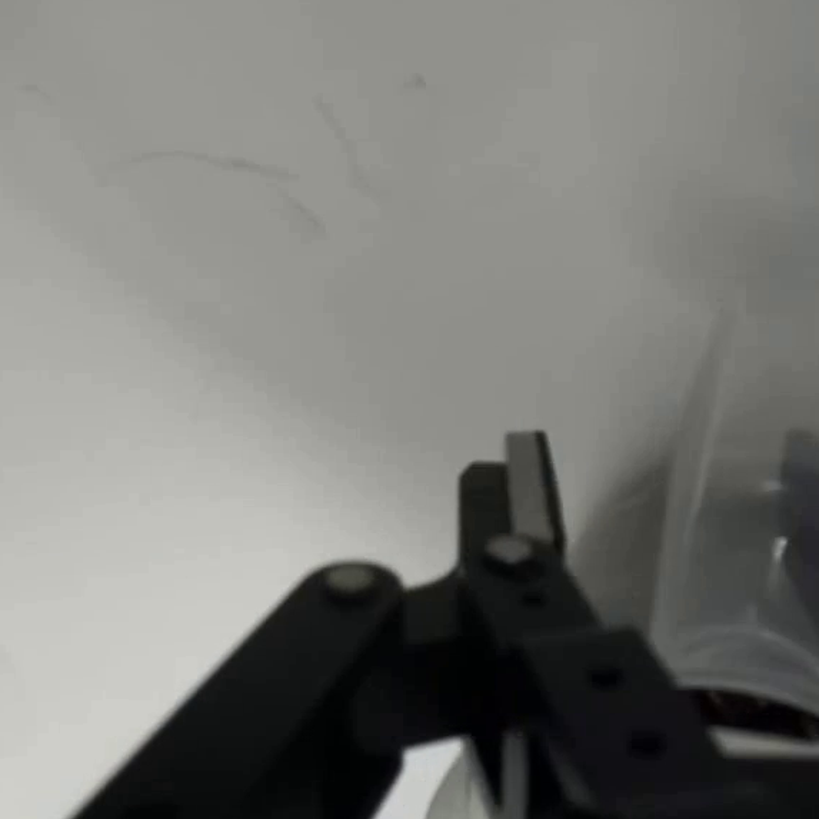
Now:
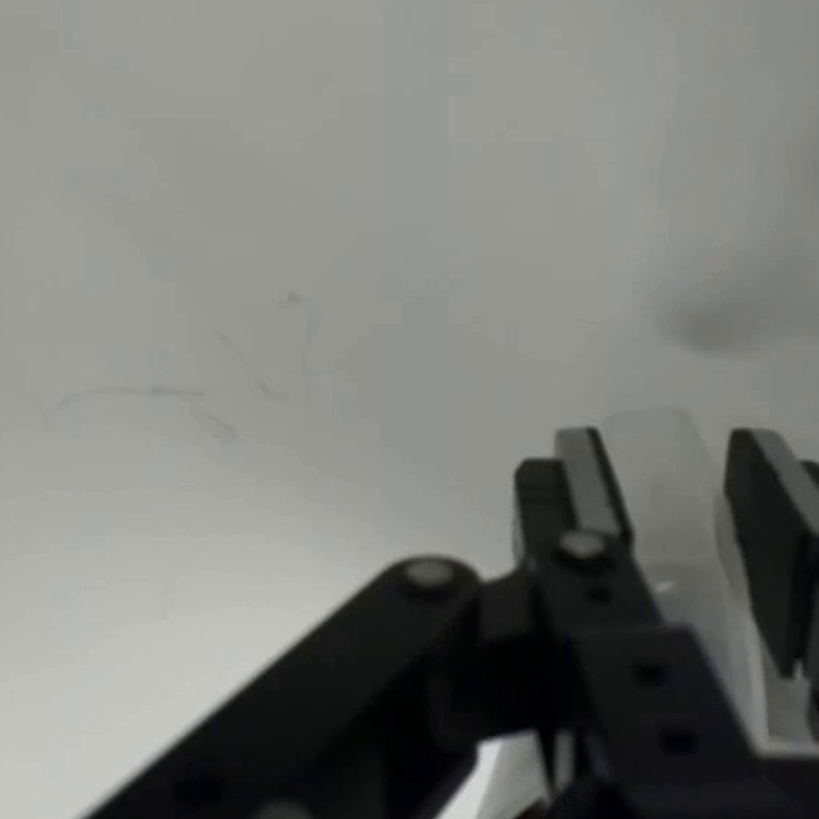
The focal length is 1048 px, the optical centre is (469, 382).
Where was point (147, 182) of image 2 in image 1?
out of view
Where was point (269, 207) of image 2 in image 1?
out of view
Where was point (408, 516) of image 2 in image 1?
[490, 349]
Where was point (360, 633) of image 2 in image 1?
on the gripper
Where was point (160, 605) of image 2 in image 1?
[188, 405]
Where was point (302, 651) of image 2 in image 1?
on the gripper
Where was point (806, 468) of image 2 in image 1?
moved
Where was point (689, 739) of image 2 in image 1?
on the gripper
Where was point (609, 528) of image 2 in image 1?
on the gripper
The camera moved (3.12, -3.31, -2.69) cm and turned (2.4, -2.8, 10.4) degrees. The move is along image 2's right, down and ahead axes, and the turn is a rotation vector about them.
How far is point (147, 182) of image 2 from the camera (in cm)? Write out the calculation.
Match in image 1: out of view, so can't triangulate
Depth ≈ 26.2 cm
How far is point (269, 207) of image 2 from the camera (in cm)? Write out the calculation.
Match in image 1: out of view, so can't triangulate
Depth ≈ 25.6 cm
